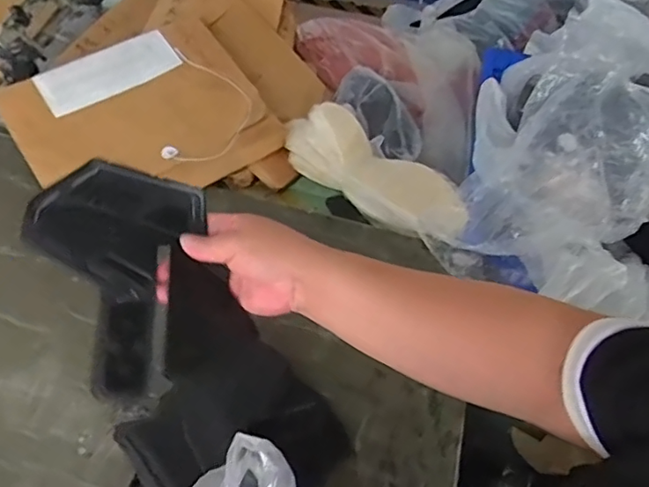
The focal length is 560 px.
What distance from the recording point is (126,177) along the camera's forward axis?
460 millimetres

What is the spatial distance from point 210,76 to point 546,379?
2.223 feet

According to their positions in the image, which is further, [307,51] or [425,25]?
[425,25]

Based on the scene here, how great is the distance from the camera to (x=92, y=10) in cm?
104.1

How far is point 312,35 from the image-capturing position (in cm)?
108.4

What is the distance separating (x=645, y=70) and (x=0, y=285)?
3.022 feet

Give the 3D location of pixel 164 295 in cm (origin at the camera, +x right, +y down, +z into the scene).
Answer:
(-12.5, 4.0, 43.6)

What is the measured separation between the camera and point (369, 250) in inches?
30.80

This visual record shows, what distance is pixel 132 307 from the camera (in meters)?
0.422

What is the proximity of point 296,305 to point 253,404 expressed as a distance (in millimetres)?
210

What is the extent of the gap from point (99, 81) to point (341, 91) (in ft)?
1.278

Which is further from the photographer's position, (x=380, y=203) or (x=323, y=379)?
(x=380, y=203)

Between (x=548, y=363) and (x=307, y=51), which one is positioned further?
(x=307, y=51)

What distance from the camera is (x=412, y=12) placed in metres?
1.326

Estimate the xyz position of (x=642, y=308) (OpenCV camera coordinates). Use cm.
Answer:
(37.0, 7.6, 65.5)

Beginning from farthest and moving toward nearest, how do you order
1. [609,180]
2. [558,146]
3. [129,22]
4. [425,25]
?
[425,25] > [129,22] > [558,146] > [609,180]

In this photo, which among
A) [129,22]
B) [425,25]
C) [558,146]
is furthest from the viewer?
[425,25]

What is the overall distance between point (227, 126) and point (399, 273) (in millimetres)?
481

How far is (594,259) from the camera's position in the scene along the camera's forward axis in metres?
0.684

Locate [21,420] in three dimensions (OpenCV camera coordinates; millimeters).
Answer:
(-338, 198, 625)

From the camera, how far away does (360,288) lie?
1.383 ft

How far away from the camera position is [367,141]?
2.832 ft

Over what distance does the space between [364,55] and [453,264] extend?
20.14 inches
